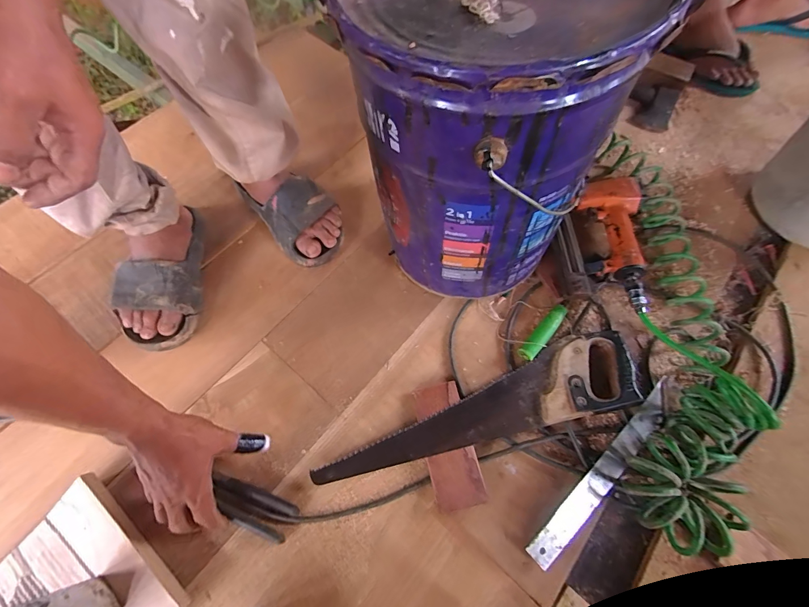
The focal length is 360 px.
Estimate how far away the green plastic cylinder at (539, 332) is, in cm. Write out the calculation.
Endpoints: (565, 305), (523, 359)
Real size ≈ 10.4 cm
Apparent size = √((565 − 523)² + (359 − 305)²) = 68 px
Distance = focal length × real size / apparent size = 360 × 10.4 / 68 = 55.1 cm
